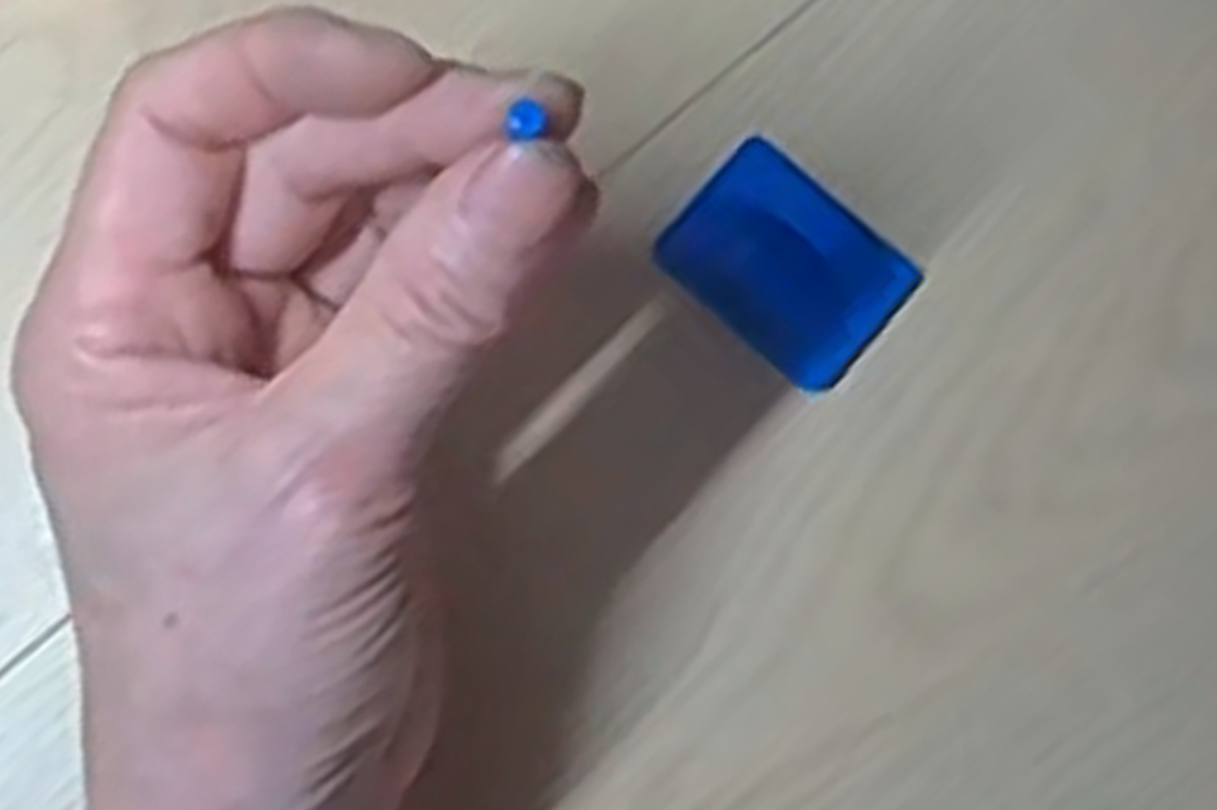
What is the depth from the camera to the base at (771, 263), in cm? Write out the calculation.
Edges: (695, 191), (872, 342)
Physical span across the line of sight ≈ 4.7 cm
Span in the image = sqrt((872 - 695)^2 + (342 - 191)^2) = 233 px
Focal length ≈ 1890 px
Depth = focal length * physical span / span in the image = 1890 * 4.7 / 233 = 38.1 cm
